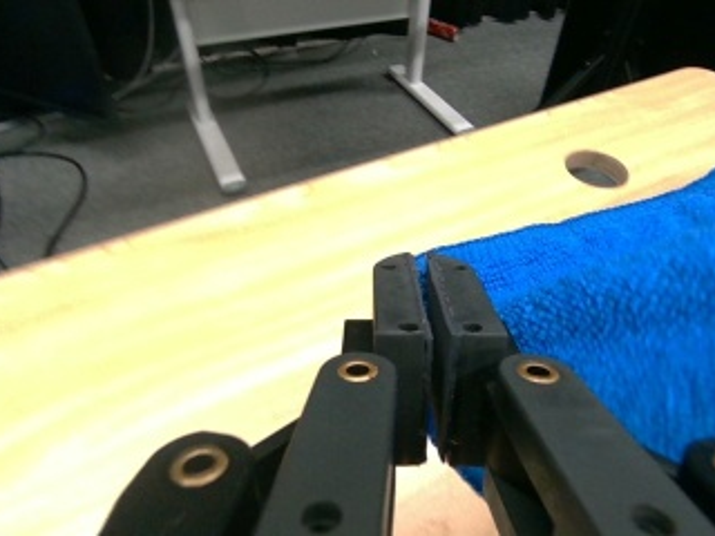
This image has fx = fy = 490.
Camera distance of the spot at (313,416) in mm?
62 millimetres.
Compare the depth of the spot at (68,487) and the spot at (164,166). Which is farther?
The spot at (164,166).
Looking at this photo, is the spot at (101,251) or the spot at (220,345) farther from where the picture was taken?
The spot at (101,251).
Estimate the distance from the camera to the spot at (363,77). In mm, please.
1781 millimetres.
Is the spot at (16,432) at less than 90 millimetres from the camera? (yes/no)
No.
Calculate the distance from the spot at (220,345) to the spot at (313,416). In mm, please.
214 millimetres.
